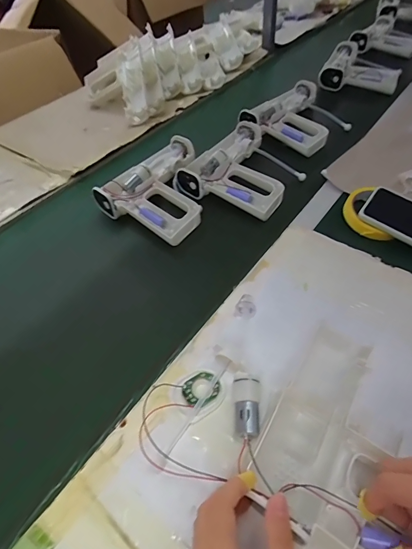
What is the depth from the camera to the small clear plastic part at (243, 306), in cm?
42.6
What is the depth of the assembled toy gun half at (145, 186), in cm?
62.0
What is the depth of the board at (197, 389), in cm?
37.0
